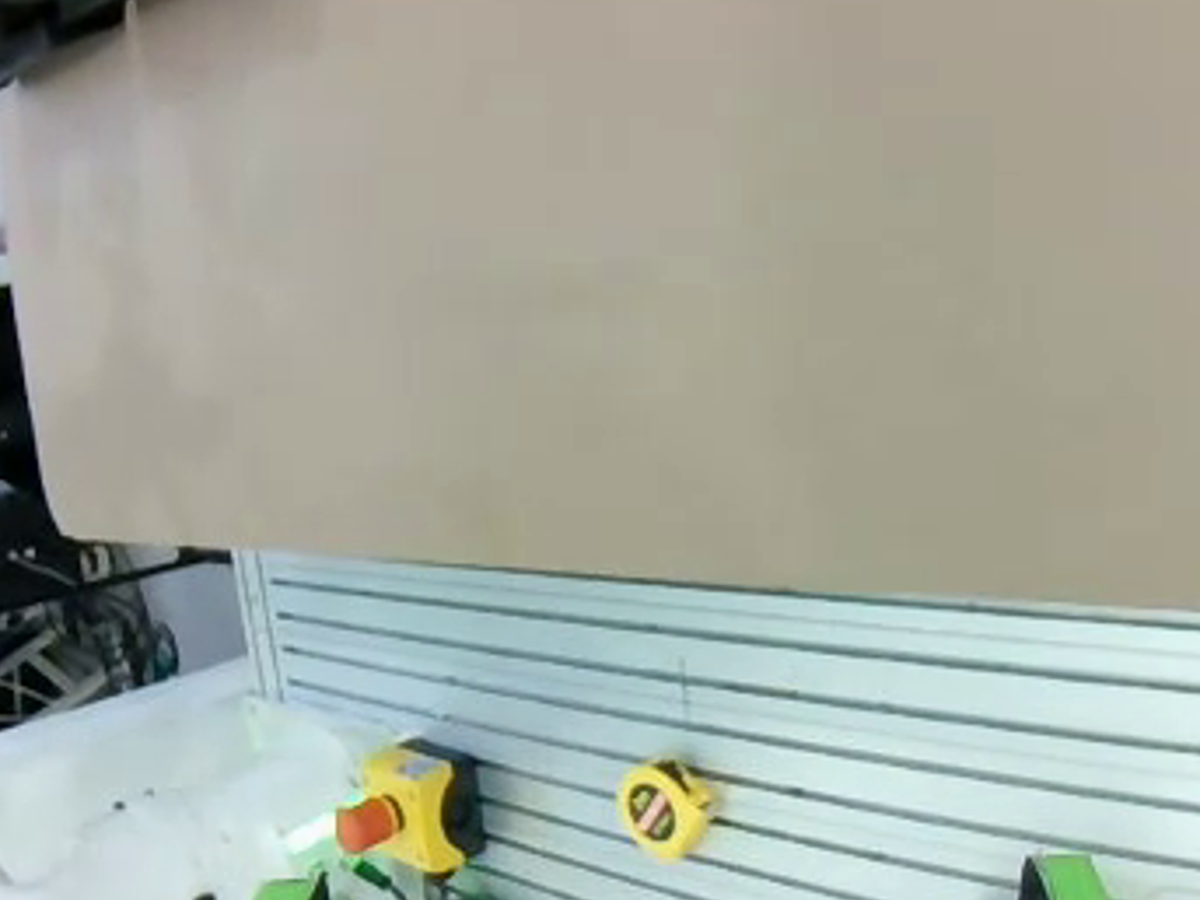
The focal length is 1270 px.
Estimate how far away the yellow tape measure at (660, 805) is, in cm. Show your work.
True span ≈ 6.1 cm
Endpoints: (626, 776), (698, 837)
Apparent span = √((698 - 626)² + (837 - 776)²) = 94 px
Distance = focal length · true span / apparent span = 1270 · 6.1 / 94 = 82.4 cm
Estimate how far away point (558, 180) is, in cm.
56.0
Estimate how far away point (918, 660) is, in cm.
65.5
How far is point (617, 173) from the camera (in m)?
0.537
